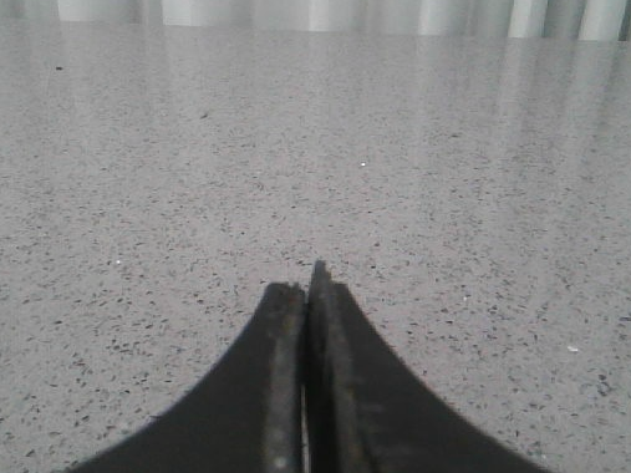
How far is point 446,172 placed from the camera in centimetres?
36.8

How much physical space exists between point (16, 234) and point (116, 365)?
0.113 m

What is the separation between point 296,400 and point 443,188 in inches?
11.12

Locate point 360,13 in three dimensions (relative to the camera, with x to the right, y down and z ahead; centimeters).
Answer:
(5.5, -27.3, 72.9)

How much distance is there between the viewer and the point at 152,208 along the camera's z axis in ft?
1.045

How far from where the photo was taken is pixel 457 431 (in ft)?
0.239

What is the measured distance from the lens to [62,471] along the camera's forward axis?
0.187 m

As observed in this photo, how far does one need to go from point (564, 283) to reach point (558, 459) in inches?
3.90

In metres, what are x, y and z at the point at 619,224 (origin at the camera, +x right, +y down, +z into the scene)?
(0.157, -0.006, 0.319)

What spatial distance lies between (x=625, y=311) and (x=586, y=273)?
0.091ft

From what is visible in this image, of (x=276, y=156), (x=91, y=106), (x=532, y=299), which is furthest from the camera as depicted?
(x=91, y=106)

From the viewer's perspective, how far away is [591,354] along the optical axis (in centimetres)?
23.3

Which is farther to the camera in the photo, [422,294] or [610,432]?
[422,294]

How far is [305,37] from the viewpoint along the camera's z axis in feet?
2.258

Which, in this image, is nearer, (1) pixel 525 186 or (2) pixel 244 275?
(2) pixel 244 275

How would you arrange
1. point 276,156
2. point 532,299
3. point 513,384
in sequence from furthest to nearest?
1. point 276,156
2. point 532,299
3. point 513,384

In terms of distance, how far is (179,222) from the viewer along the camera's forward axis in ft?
1.006

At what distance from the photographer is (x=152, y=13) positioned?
73.5cm

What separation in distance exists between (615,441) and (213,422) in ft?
0.554

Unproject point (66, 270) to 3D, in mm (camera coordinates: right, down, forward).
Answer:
(-108, 15, 267)

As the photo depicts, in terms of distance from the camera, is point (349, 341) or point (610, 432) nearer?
point (349, 341)

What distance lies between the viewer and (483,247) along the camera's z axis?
11.65 inches
